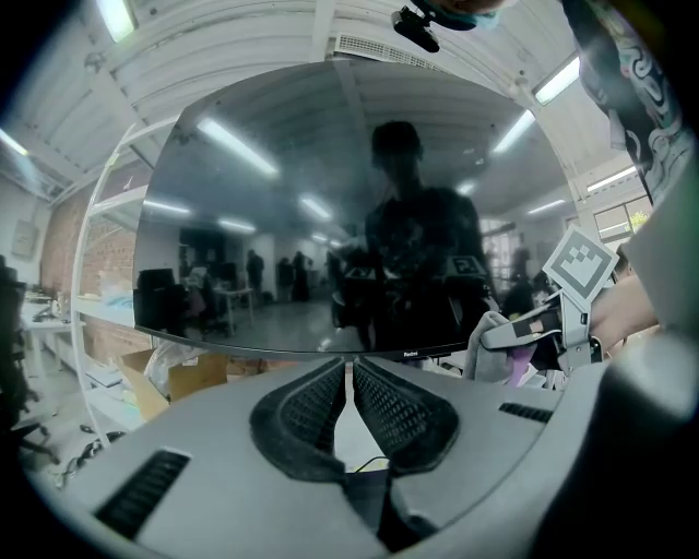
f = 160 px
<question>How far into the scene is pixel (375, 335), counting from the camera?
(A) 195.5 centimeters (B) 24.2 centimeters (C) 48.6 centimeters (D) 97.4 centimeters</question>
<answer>(B) 24.2 centimeters</answer>
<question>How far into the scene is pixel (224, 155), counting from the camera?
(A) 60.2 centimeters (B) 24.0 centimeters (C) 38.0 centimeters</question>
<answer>(B) 24.0 centimeters</answer>
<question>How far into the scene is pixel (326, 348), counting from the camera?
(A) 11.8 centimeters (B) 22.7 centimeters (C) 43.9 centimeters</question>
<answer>(B) 22.7 centimeters</answer>
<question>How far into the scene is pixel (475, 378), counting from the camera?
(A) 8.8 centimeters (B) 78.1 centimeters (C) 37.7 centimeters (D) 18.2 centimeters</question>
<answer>(D) 18.2 centimeters</answer>
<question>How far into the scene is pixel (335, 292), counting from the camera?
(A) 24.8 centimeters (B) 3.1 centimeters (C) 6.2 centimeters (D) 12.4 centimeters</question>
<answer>(A) 24.8 centimeters</answer>
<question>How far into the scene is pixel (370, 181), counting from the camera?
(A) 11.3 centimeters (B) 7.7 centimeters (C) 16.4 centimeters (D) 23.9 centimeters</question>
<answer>(D) 23.9 centimeters</answer>
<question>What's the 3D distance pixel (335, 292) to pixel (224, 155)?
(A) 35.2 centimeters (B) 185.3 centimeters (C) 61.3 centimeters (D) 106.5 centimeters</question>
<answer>(A) 35.2 centimeters</answer>
